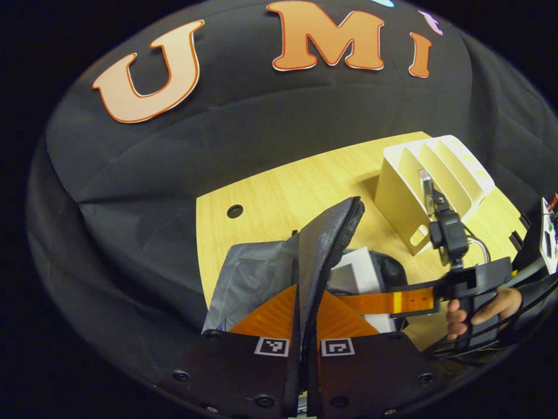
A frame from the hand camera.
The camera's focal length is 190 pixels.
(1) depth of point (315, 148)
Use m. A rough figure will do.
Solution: Approximately 0.63 m.
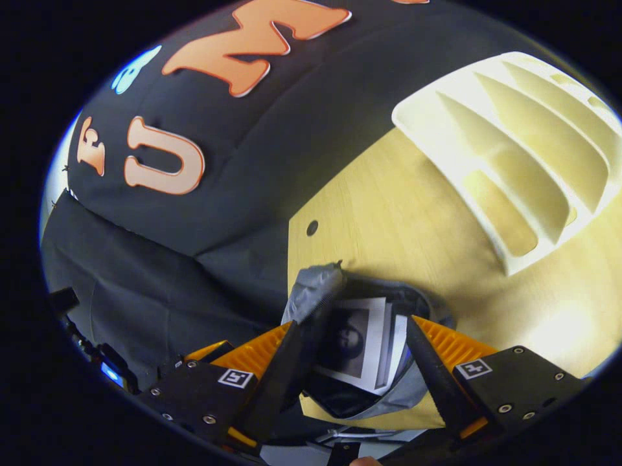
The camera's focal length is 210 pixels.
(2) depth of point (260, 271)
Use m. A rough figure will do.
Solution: Approximately 0.99 m.
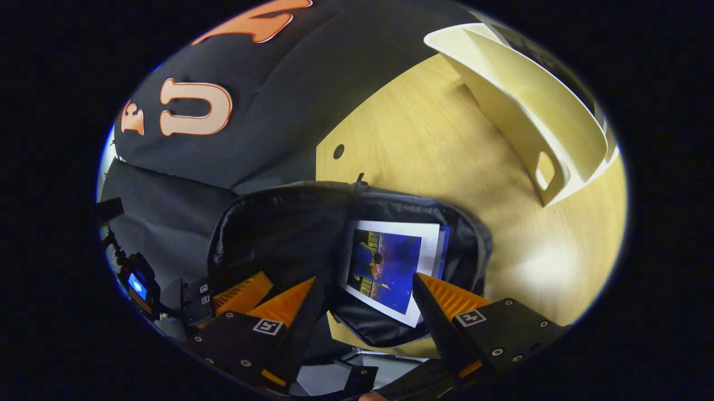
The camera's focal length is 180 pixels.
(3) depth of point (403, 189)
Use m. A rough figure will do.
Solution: Approximately 0.36 m.
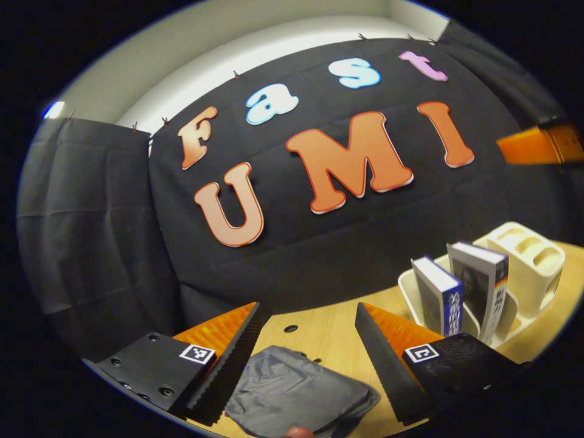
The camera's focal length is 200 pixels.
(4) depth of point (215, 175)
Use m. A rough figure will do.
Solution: Approximately 0.74 m.
